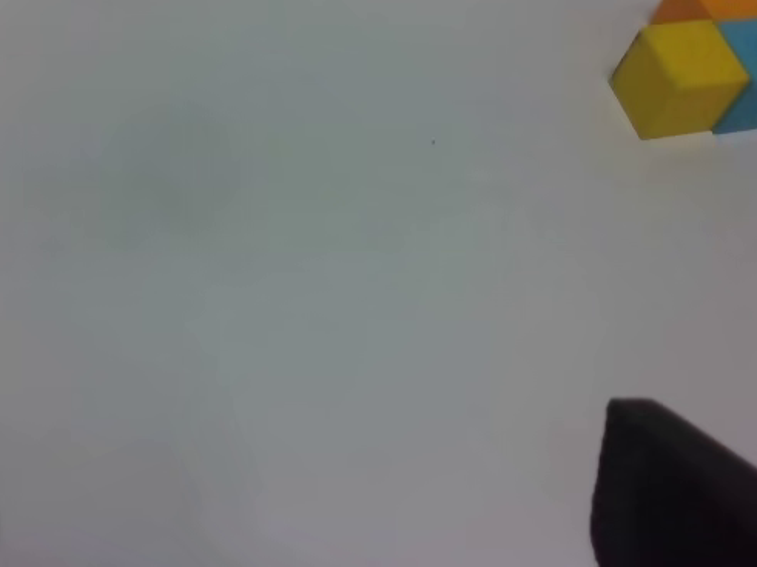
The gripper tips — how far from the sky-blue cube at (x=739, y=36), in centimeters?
It's 40.0 centimeters.
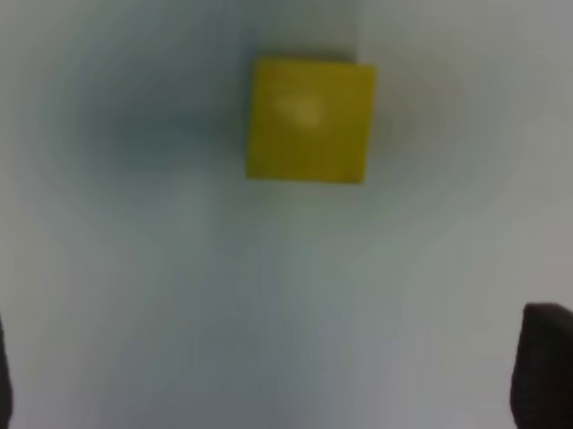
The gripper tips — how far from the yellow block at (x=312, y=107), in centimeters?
It's 11.0 centimeters.
